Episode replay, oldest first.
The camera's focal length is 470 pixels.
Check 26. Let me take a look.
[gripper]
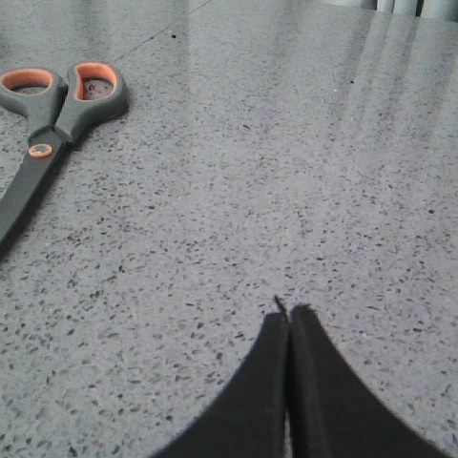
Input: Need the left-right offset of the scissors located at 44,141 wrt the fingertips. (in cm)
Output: left 12.9
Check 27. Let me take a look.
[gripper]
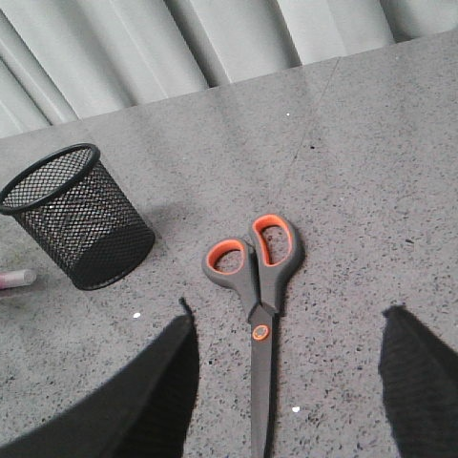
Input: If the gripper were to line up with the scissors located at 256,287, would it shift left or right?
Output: left
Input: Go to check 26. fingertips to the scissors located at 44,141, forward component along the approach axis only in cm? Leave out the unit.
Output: 14.9
